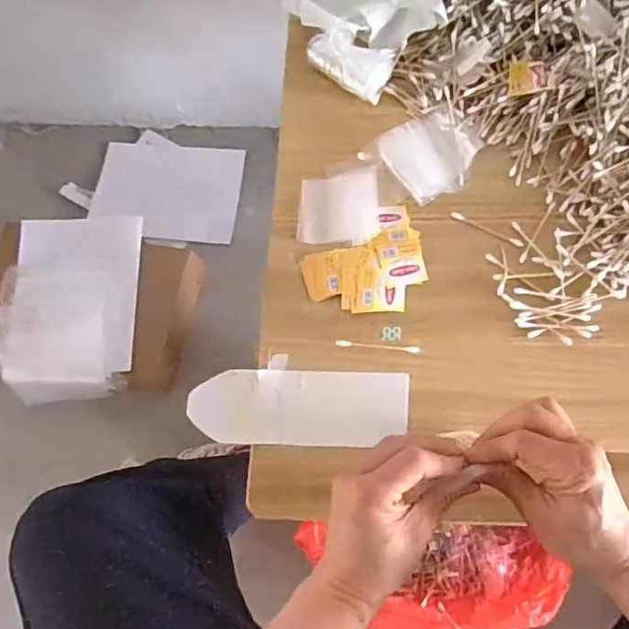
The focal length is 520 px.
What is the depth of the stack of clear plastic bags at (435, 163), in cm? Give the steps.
Opposite edges: (404, 123), (459, 190)
Physical size ≈ 8.7 cm
Size in the image = √((459 − 404)² + (190 − 123)²) = 87 px
Distance = focal length × physical size / size in the image = 520 × 8.7 / 87 = 52.0 cm
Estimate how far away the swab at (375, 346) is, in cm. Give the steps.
Opposite edges: (334, 343), (421, 350)
Physical size ≈ 8.1 cm
Size in the image = √((421 − 334)² + (350 − 343)²) = 87 px
Distance = focal length × physical size / size in the image = 520 × 8.1 / 87 = 48.4 cm
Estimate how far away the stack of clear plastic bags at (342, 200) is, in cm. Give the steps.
Opposite edges: (298, 205), (379, 205)
Physical size ≈ 7.9 cm
Size in the image = 379 − 298 = 81 px
Distance = focal length × physical size / size in the image = 520 × 7.9 / 81 = 50.7 cm
